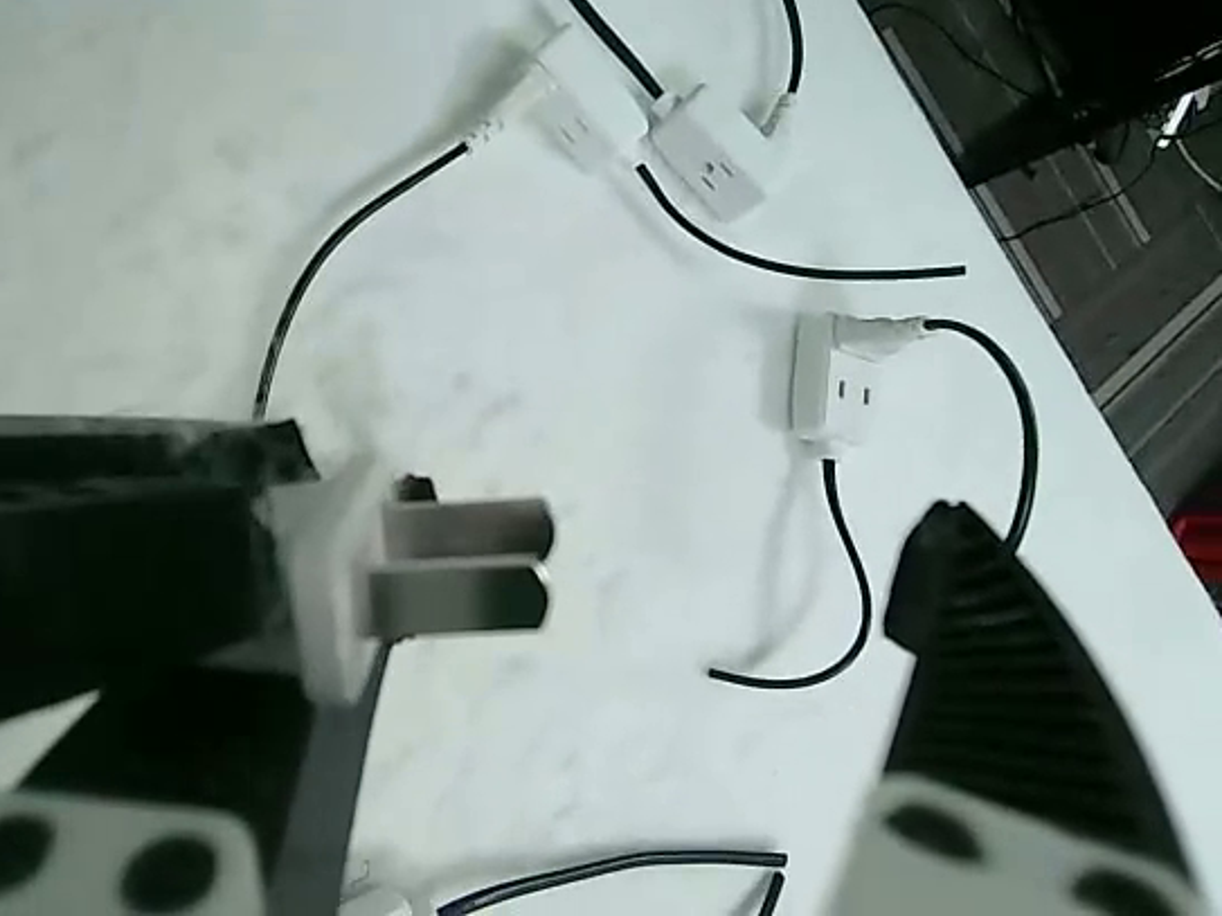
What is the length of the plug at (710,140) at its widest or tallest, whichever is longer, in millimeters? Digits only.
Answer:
54
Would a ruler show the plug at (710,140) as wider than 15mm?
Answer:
Yep
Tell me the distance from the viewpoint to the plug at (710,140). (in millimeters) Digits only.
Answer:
387
